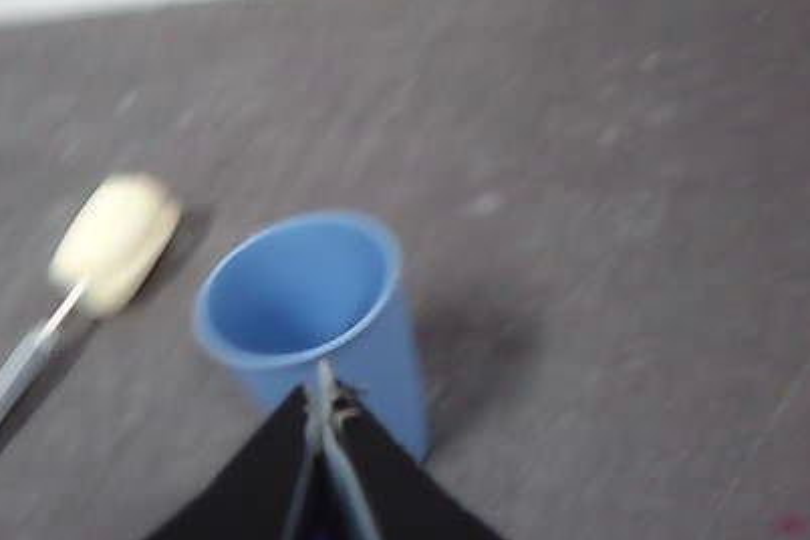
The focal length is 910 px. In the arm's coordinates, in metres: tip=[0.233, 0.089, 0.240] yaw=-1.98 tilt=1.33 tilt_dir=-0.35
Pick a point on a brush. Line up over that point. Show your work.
Brush: at (27, 367)
Where the gripper would land: below the picture
Gap right in the picture ≈ -0.223 m
Gap up in the picture ≈ 0.280 m
Picture right, in the arm's axes = (cos(yaw), sin(yaw)) = (cos(-1.98), sin(-1.98)) = (-0.398, -0.917)
Picture up, in the arm's axes = (-sin(yaw), cos(yaw)) = (0.917, -0.398)
Move = gap right × picture right + gap up × picture up = -0.223 × (-0.398, -0.917) + 0.280 × (0.917, -0.398) = (0.346, 0.093) m
New position = tip + move = (0.233, 0.089) + (0.346, 0.093) = (0.579, 0.182) m
Distance to move = √(0.346² + 0.093²) = 0.358 m
Already lined up (within 0.02 m)? 0.358 ≥ 0.02, so no
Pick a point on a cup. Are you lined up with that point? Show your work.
Cup: at (311, 307)
Where the gripper would land: below the picture
Gap right in the picture ≈ -0.042 m
Gap up in the picture ≈ 0.216 m
Picture right, in the arm's axes = (cos(yaw), sin(yaw)) = (cos(-1.98), sin(-1.98)) = (-0.398, -0.917)
Picture up, in the arm's axes = (-sin(yaw), cos(yaw)) = (0.917, -0.398)
Move = gap right × picture right + gap up × picture up = -0.042 × (-0.398, -0.917) + 0.216 × (0.917, -0.398) = (0.215, -0.047) m
New position = tip + move = (0.233, 0.089) + (0.215, -0.047) = (0.448, 0.042) m
Distance to move = √(0.215² + (-0.047)²) = 0.220 m
Lined up (within 0.02 m)? 0.220 ≥ 0.02, so no
